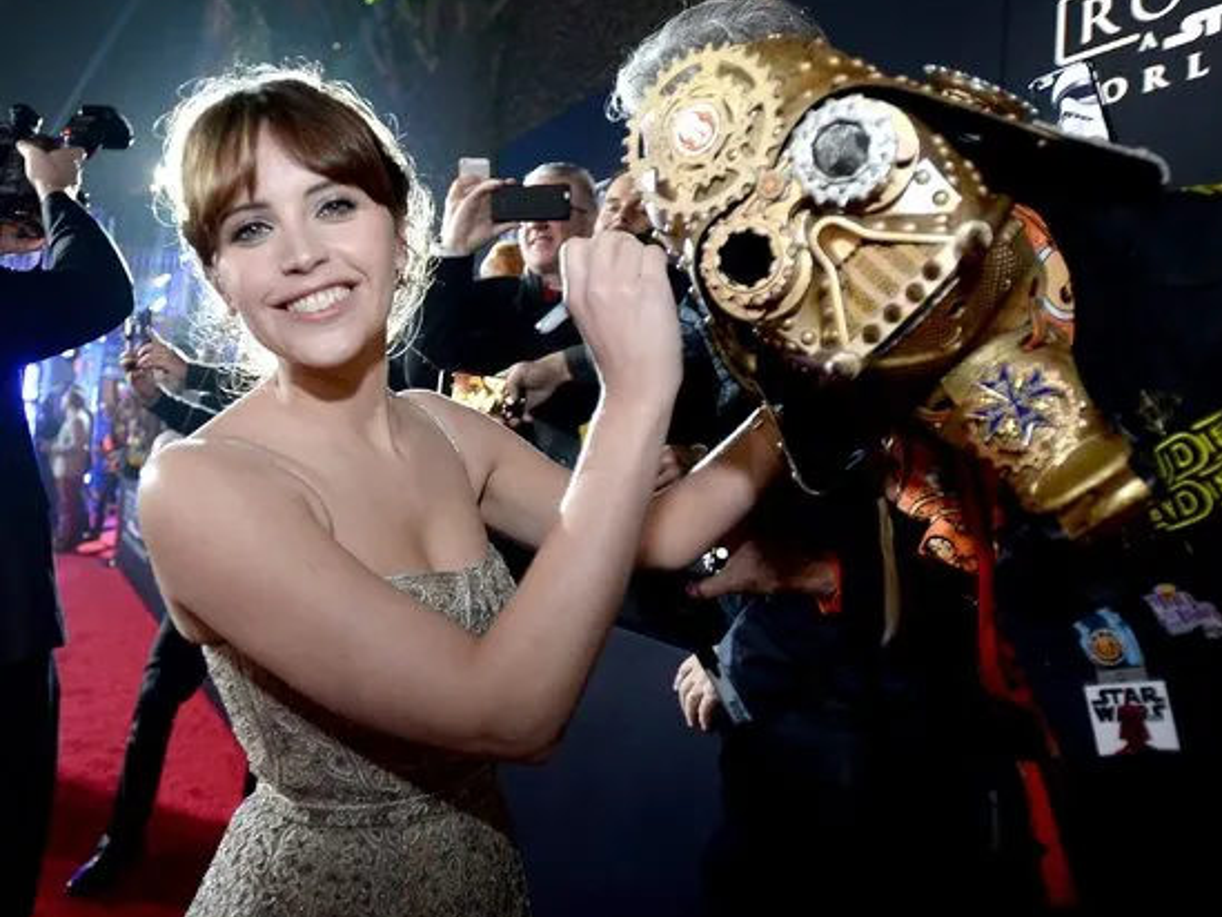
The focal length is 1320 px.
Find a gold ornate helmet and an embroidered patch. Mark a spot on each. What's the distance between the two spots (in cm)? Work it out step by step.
Gold ornate helmet: pixel (884, 252), depth ≈ 79.2 cm
Embroidered patch: pixel (1194, 475), depth ≈ 79.1 cm
Difference across the image ≈ 22.9 cm
Depth difference = 79.2 - 79.1 = 0.1 cm
Total distance = sqrt(difference across the image^2 + depth difference^2) = sqrt(22.9^2 + 0.1^2) = 22.9 cm
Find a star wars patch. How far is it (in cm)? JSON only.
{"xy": [1185, 613], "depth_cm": 87.2}
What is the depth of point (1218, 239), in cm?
77.6
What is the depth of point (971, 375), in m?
0.809
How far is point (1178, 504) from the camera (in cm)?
79.9
